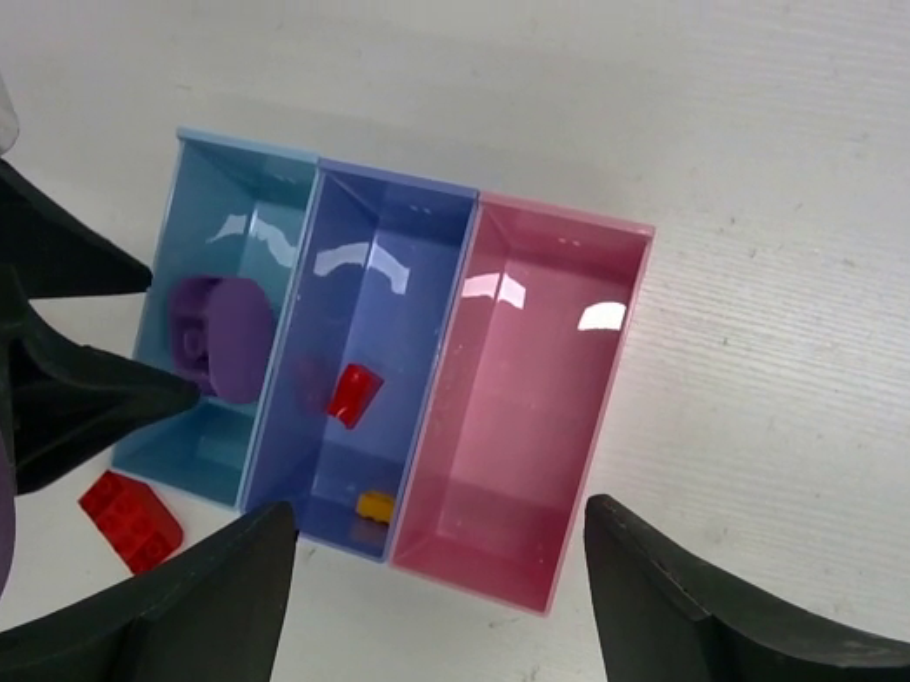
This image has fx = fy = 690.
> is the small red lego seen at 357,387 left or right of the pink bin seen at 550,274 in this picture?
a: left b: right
a
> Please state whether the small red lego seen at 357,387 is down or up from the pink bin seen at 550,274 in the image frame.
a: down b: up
a
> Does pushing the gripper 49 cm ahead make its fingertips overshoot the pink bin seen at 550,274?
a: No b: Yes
b
